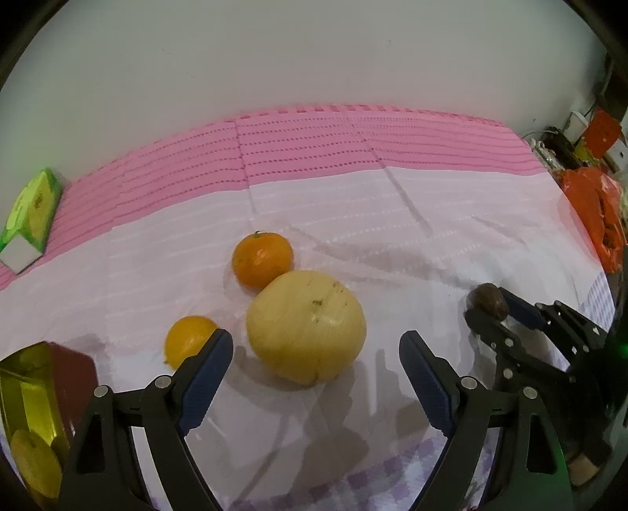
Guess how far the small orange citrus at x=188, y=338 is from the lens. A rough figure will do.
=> 4 in.
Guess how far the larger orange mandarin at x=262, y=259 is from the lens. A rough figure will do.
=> 5 in.
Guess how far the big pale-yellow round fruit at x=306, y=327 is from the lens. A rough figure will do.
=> 4 in.
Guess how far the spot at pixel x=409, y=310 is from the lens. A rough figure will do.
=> 6 in.
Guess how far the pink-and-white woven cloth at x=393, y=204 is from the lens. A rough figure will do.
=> 8 in.
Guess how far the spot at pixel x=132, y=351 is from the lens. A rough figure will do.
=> 5 in.
